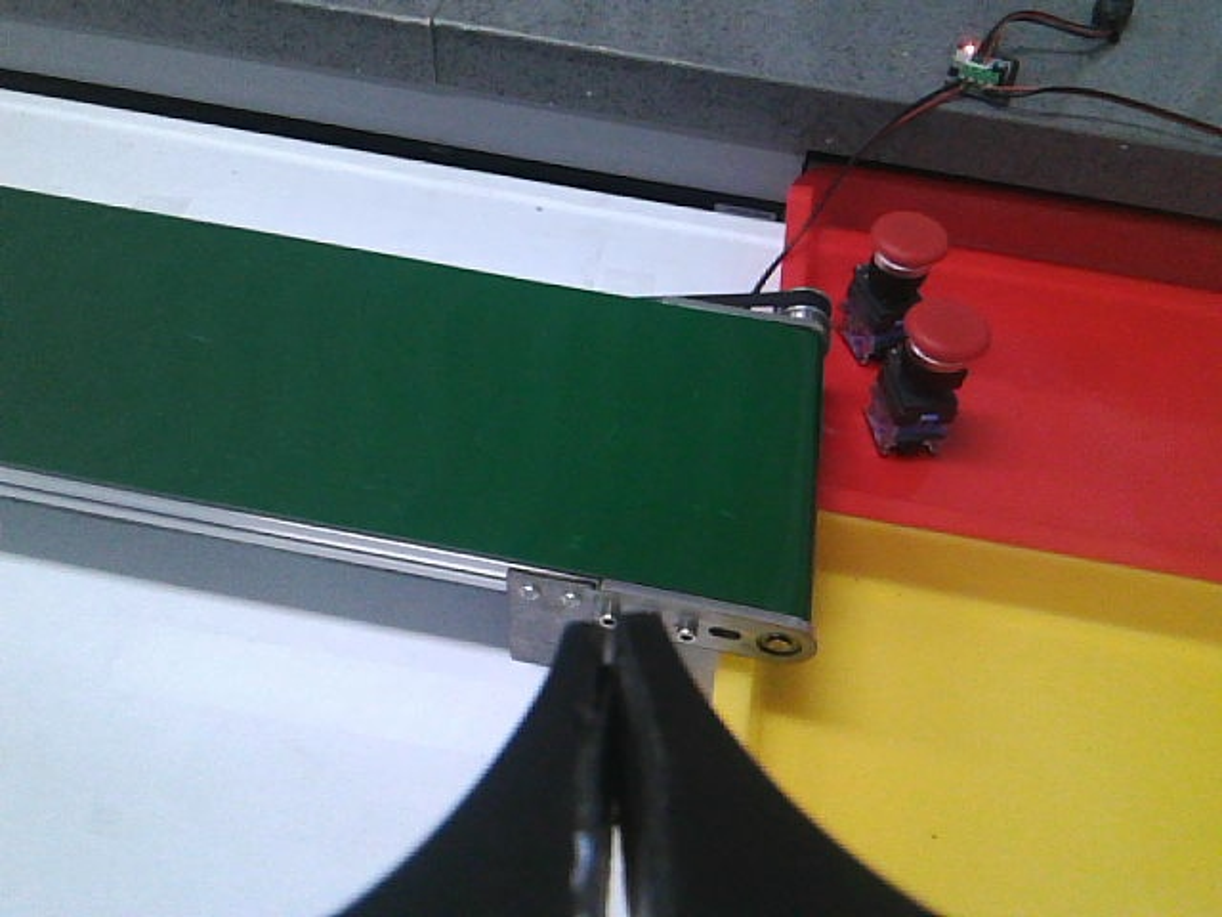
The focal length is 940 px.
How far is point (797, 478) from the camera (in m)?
0.374
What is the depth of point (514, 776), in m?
0.078
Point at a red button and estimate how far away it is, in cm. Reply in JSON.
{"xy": [909, 239], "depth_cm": 45.9}
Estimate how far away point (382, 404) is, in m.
0.383
